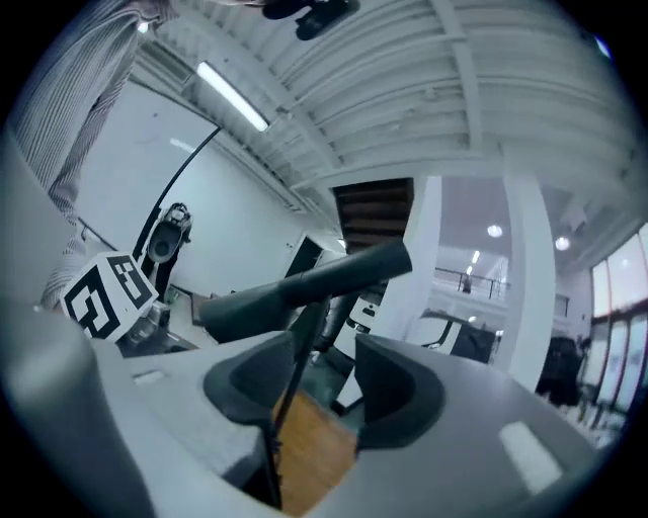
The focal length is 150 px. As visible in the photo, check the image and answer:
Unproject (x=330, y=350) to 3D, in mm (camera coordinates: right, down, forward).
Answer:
(73, 1246, 1846)

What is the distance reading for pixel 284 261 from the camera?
12.072 feet

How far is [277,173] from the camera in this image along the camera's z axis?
114.03 inches

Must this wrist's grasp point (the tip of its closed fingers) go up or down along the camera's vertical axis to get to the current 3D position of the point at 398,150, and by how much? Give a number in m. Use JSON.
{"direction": "up", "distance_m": 1.255}

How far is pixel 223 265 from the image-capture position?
2702 millimetres

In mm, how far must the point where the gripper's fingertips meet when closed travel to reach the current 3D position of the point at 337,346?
2052

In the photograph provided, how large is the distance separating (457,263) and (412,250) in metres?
6.084

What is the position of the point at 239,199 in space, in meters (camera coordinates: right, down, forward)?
(-1.709, -1.144, 2.718)

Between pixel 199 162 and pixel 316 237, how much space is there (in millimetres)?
3198

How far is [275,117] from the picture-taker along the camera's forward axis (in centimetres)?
163.2

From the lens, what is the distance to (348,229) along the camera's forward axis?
2.732 meters

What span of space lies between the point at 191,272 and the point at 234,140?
257.1 cm

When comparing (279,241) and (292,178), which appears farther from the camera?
(279,241)

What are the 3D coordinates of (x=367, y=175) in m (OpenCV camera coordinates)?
(0.525, -1.023, 1.749)

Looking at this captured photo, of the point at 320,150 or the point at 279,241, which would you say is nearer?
the point at 320,150

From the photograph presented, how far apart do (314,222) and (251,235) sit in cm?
171.2

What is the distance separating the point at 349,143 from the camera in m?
1.666

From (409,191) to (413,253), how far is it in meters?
1.024

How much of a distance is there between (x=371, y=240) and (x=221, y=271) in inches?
114.25

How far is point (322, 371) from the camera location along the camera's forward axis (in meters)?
1.646

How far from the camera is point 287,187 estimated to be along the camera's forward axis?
306.4 centimetres

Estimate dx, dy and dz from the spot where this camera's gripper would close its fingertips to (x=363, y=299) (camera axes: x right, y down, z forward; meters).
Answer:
(0.515, 0.510, 1.818)

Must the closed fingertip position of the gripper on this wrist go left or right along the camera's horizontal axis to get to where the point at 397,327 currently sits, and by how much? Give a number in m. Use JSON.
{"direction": "right", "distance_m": 0.698}

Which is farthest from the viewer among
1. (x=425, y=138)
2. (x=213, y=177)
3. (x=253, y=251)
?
(x=253, y=251)

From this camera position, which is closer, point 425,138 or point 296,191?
point 425,138

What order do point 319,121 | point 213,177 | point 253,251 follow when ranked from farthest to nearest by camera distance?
point 253,251, point 213,177, point 319,121

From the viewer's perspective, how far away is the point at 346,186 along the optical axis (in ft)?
7.620
